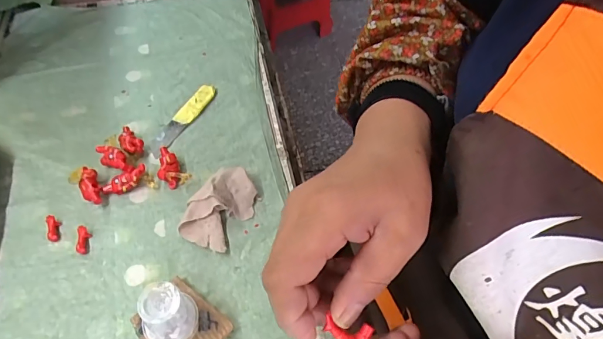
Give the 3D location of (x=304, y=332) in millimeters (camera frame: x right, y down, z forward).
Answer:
(2, 90, 223)

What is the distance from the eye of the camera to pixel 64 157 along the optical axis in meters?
0.385

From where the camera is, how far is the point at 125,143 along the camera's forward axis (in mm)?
381

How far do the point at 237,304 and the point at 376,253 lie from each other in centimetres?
13.6

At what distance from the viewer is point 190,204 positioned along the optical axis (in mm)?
349

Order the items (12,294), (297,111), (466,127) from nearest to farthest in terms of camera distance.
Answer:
(466,127)
(12,294)
(297,111)

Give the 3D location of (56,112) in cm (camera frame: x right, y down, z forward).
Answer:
(-25.6, -6.0, 41.5)

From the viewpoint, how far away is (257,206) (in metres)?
0.362

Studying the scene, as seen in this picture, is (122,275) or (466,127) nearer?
(466,127)

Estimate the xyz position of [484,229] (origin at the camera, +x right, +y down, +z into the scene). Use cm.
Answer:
(10.1, 3.4, 23.1)

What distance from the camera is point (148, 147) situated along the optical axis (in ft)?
1.302

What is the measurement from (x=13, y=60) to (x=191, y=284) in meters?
0.361

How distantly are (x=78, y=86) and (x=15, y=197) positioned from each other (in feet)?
0.466

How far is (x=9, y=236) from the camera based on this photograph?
1.086 ft

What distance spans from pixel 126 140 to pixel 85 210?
75 millimetres

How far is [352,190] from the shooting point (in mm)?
221

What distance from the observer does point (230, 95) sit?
0.441 m

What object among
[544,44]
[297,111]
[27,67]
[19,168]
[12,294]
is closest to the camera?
[544,44]

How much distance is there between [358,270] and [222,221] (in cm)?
15.4

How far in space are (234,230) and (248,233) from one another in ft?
0.040

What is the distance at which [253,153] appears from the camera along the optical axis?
39.3 cm

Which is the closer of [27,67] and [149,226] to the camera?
[149,226]

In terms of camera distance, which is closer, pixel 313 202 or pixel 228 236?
pixel 313 202
